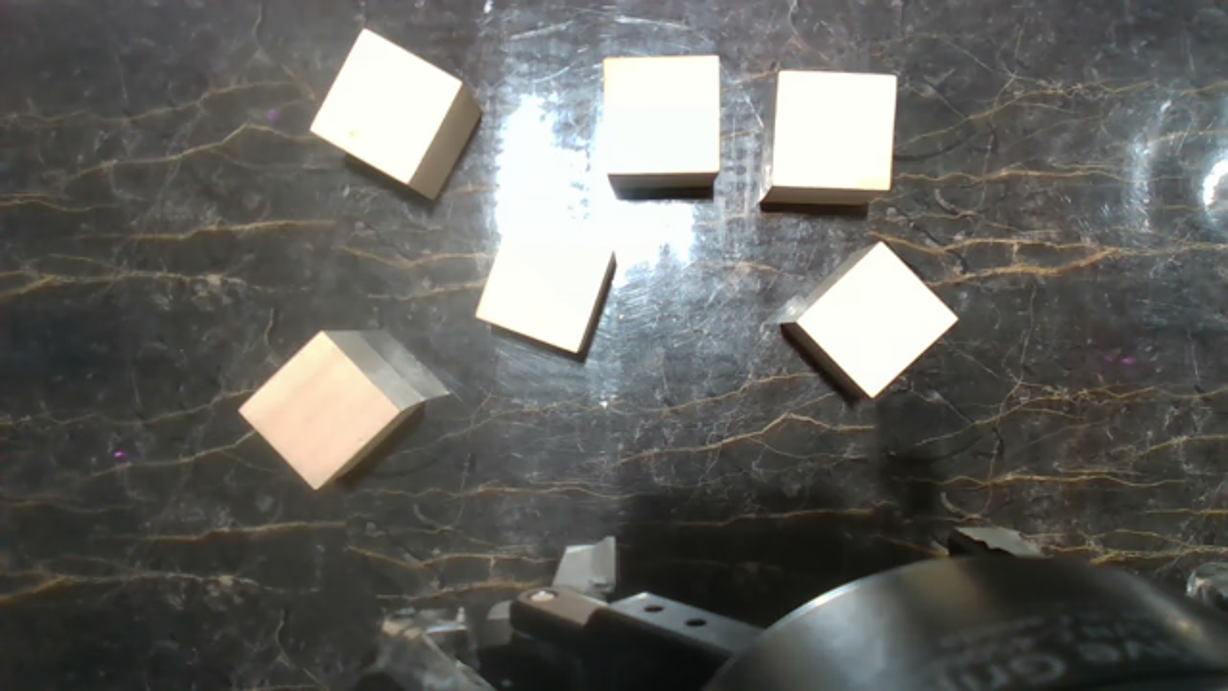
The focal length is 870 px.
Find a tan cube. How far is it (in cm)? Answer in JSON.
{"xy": [833, 121], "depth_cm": 37.3}
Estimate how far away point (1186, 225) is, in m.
0.42
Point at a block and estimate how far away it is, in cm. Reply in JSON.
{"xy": [398, 114], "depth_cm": 37.3}
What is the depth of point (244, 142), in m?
0.42
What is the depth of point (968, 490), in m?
0.43
